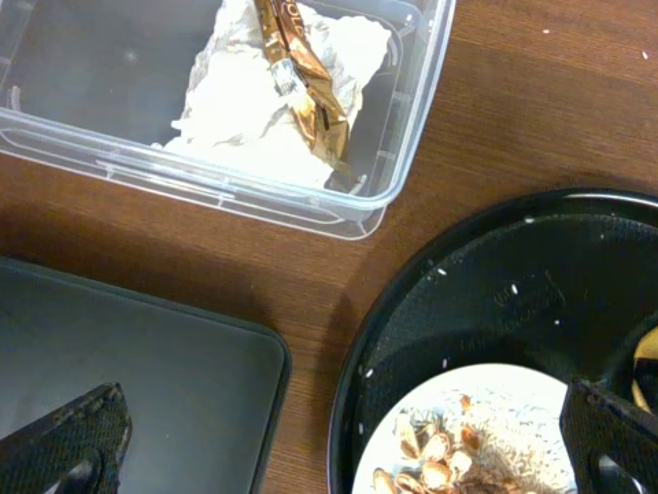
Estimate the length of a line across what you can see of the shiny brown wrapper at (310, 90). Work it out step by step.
Real size ~ 2.9 cm
Opposite edges: (290, 100), (330, 81)
Apparent size = sqrt((330 - 290)**2 + (100 - 81)**2) = 44 px
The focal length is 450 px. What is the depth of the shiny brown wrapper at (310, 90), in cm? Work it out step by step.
Depth = focal length * real size / apparent size = 450 * 2.9 / 44 = 29.7 cm
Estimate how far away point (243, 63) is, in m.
0.303
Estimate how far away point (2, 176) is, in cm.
32.6
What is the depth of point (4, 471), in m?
0.062
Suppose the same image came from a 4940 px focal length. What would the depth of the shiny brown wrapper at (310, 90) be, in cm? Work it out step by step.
Depth = focal length * real size / apparent size = 4940 * 2.9 / 44 = 325.6 cm
